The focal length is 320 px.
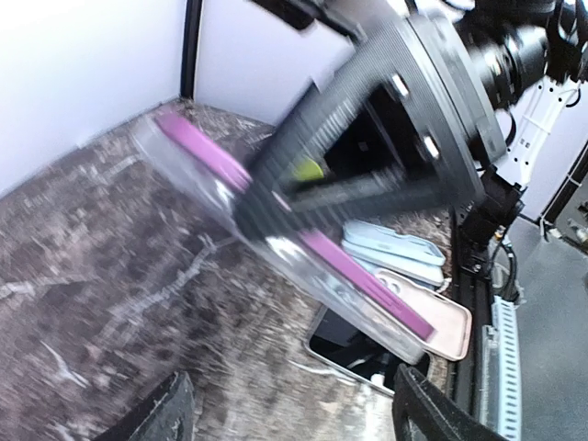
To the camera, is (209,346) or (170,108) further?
(170,108)

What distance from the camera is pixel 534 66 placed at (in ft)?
0.39

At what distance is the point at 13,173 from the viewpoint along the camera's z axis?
16.26 inches

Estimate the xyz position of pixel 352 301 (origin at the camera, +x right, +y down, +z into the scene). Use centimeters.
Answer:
(2.4, 2.9, 11.1)

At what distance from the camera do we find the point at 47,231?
35.4cm

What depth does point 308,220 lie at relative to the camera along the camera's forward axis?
98 mm

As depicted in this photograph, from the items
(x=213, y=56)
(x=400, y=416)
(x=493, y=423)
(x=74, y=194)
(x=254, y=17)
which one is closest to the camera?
(x=400, y=416)

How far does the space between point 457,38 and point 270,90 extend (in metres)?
0.71

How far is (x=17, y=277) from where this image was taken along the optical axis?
0.957 ft

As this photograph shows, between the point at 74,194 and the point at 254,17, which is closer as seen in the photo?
the point at 74,194

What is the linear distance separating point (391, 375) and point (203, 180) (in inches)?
11.99

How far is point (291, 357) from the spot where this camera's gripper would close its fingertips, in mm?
231

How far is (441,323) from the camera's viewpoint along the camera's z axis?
351 mm

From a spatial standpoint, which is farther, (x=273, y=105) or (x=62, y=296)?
(x=273, y=105)

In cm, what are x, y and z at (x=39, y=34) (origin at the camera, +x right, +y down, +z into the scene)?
(-41.5, -31.4, 34.8)

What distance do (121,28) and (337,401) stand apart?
74.1 centimetres

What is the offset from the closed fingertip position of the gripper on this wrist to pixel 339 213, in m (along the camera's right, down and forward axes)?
(0.014, -0.057, 0.006)

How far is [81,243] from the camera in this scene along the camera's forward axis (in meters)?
0.35

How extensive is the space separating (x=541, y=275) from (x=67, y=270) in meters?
0.79

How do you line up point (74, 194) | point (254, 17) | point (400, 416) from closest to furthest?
point (400, 416) → point (74, 194) → point (254, 17)

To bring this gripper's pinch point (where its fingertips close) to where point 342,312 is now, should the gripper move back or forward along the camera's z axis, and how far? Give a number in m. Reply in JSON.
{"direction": "forward", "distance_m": 0.020}

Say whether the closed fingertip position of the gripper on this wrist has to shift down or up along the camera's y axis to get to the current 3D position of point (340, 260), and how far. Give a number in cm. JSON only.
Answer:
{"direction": "up", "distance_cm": 4.1}

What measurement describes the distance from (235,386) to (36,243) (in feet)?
1.06

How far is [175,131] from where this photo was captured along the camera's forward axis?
0.09 meters

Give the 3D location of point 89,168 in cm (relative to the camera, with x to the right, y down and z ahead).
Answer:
(-34.5, -9.3, 47.4)

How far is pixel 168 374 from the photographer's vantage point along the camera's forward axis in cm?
26.6

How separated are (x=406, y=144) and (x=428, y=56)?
0.098 ft
